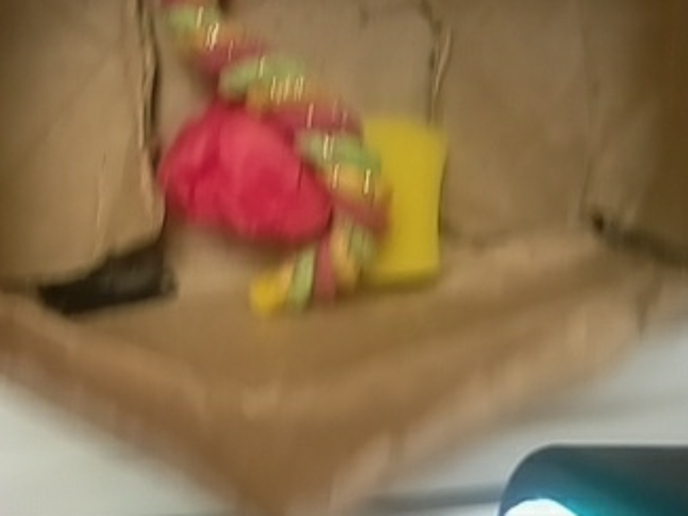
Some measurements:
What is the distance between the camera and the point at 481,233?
Around 25.7 centimeters.
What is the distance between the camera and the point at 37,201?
Around 22.8 centimeters.
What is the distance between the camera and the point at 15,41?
Around 22.2 centimeters.
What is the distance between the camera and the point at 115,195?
Around 23.1 centimeters.
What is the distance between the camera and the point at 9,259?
Around 22.7 centimeters.
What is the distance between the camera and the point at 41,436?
Around 23.7 centimeters.
